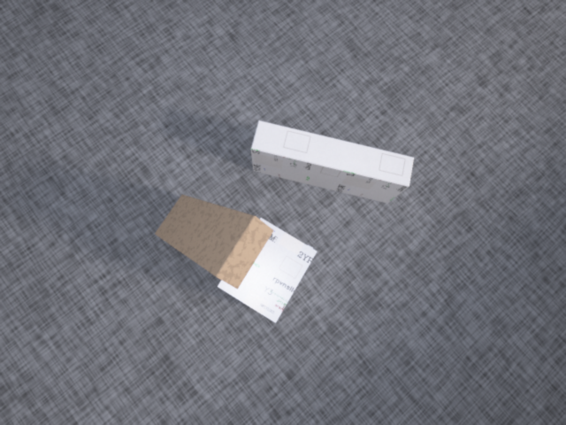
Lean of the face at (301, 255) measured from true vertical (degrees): 90
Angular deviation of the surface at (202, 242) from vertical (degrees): 37
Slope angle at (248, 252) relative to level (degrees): 37
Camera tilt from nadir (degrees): 13
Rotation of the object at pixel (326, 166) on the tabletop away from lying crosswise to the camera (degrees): 13
